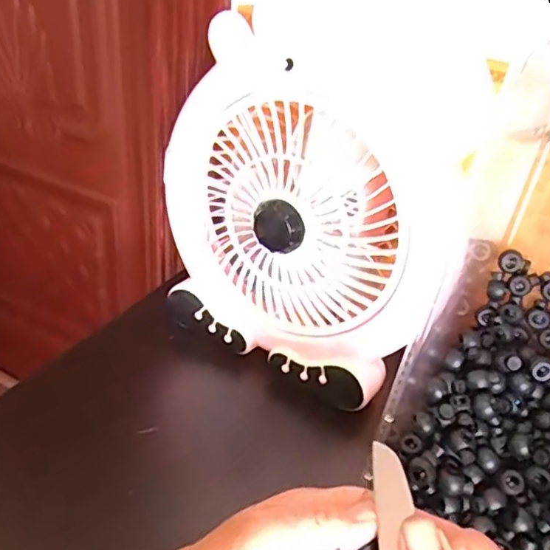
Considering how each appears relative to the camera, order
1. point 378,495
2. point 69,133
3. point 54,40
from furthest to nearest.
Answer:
point 69,133 → point 54,40 → point 378,495

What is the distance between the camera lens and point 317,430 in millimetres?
458

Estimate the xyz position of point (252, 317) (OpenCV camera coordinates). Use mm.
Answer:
(-18, 36, 469)

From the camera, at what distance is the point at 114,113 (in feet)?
3.117

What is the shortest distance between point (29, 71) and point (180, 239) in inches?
23.46

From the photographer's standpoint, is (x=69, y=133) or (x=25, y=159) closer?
(x=69, y=133)

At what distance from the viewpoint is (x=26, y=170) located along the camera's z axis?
1113 millimetres

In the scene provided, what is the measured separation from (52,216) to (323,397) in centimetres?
83.4

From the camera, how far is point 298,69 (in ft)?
1.235

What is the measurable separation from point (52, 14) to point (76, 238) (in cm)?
41.7

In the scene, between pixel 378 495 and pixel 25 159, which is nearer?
pixel 378 495

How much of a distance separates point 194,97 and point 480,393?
303 millimetres

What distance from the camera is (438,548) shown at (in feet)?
0.744

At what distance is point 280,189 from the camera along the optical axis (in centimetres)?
40.2

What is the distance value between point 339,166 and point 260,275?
0.105 m

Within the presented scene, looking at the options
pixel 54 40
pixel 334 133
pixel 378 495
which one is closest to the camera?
pixel 378 495

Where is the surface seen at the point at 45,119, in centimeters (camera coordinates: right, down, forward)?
(-40.6, -27.4, 100.2)

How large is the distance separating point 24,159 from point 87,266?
0.794 ft

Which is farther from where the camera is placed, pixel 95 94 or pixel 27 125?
pixel 27 125

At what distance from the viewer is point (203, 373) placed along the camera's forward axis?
50.6cm

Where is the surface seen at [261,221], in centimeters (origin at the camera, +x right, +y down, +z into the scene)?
(-1.0, -4.0, 41.4)

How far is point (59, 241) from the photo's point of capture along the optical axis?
113.6 cm

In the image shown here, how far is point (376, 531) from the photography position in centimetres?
25.0
